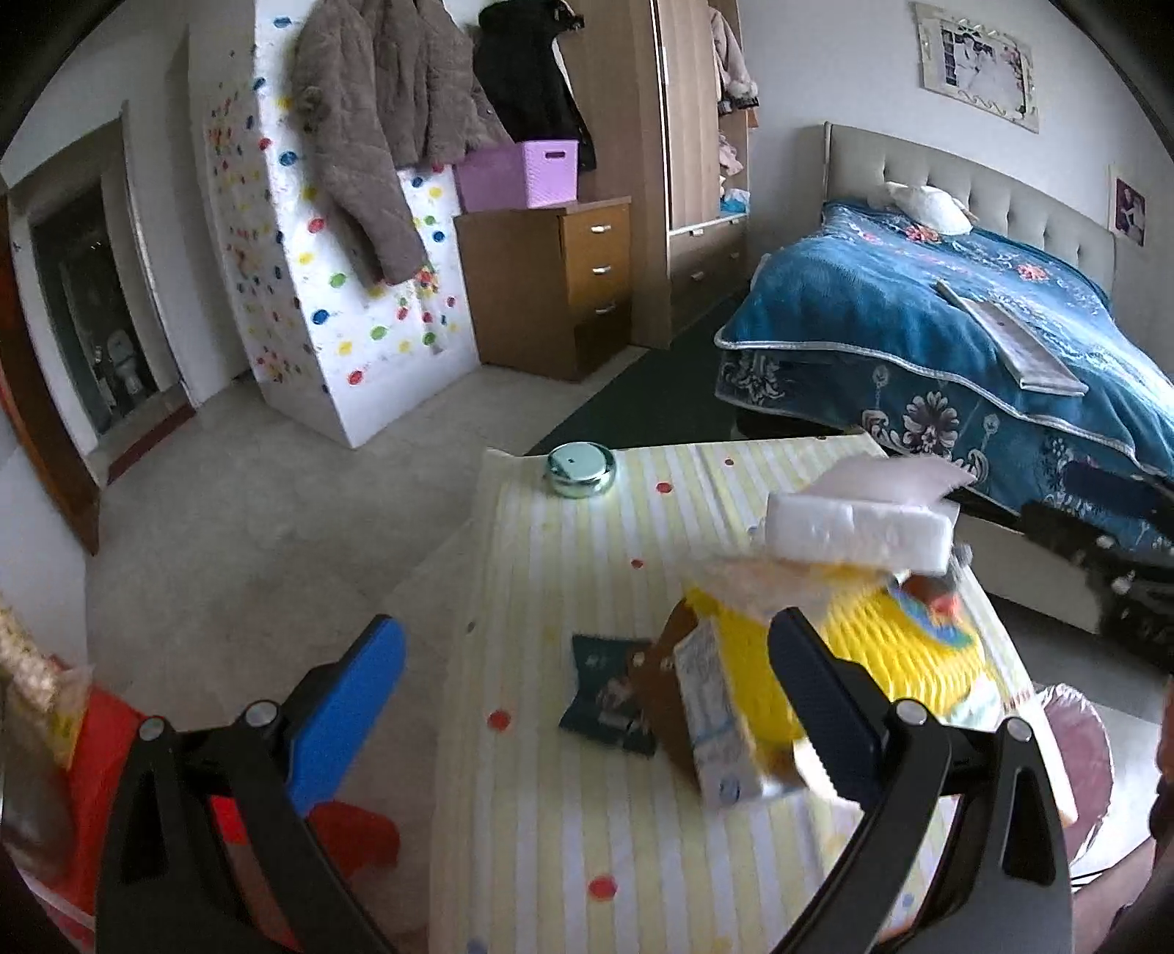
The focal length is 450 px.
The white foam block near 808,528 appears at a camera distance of 7.9 inches.
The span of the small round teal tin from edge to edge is 2.7 inches.
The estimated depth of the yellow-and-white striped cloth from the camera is 8.5 inches.
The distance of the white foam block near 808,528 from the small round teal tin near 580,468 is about 10.0 inches.
